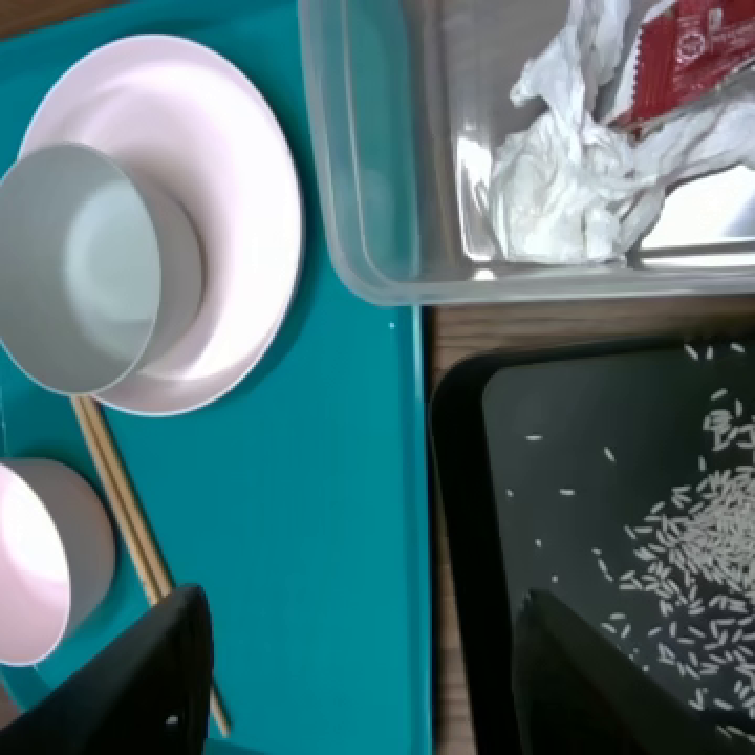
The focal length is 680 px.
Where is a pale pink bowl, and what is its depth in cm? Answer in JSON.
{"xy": [22, 554], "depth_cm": 42.5}
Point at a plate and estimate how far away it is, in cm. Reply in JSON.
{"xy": [152, 101], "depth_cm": 34.6}
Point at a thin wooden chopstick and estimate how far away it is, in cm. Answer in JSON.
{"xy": [143, 548], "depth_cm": 38.8}
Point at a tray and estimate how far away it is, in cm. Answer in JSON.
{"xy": [277, 479], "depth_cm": 35.0}
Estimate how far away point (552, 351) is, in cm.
28.0
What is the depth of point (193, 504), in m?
0.37
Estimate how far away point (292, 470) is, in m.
0.35
